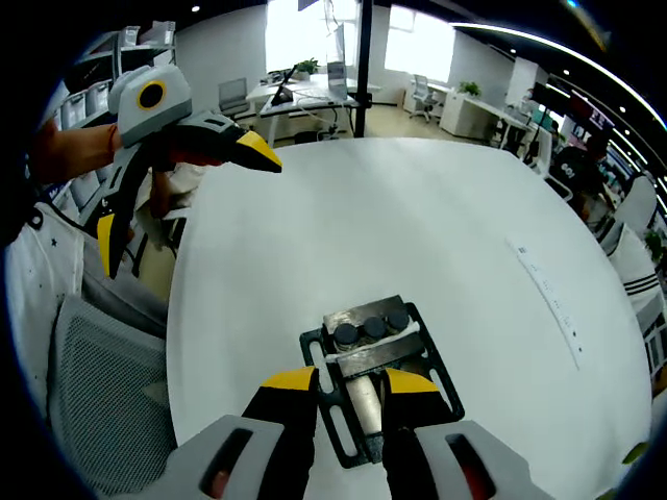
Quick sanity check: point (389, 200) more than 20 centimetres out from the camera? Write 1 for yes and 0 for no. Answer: 1
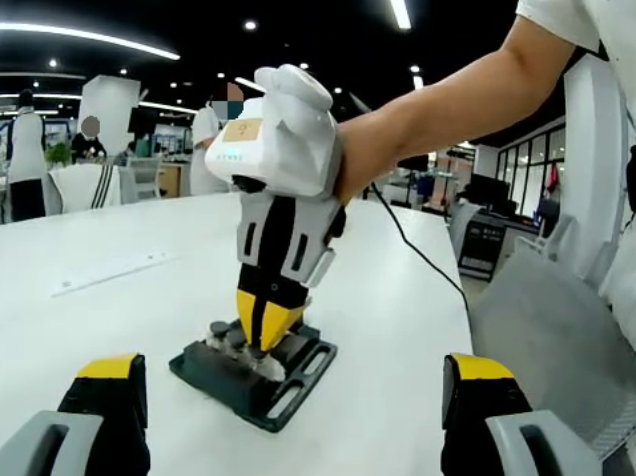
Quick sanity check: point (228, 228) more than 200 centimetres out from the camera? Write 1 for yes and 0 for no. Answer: 0
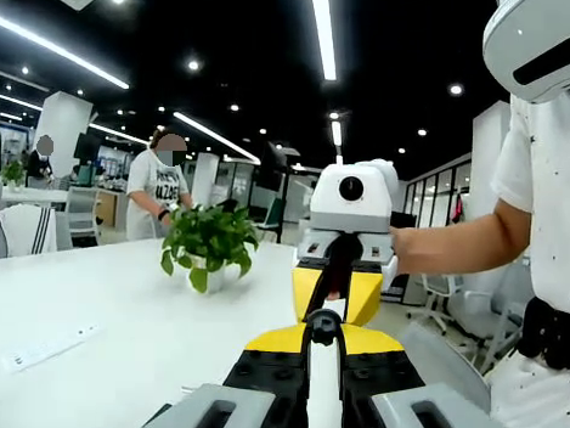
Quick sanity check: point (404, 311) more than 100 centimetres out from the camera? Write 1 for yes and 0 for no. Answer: 1
